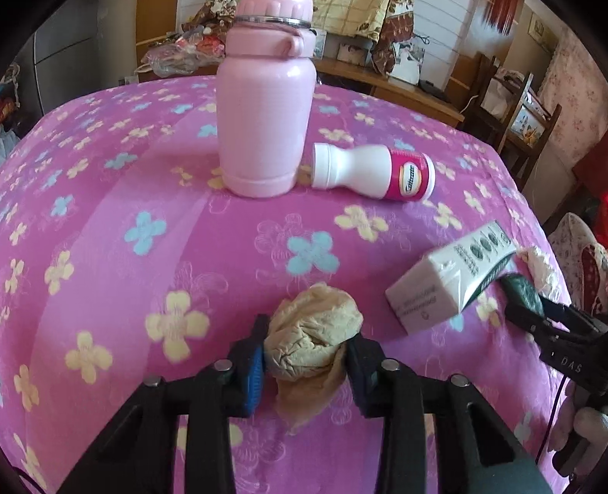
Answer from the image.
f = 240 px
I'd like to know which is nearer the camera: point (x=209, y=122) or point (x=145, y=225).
point (x=145, y=225)
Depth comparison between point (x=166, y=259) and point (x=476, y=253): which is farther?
point (x=166, y=259)
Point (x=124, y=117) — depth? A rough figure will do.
about 269 mm
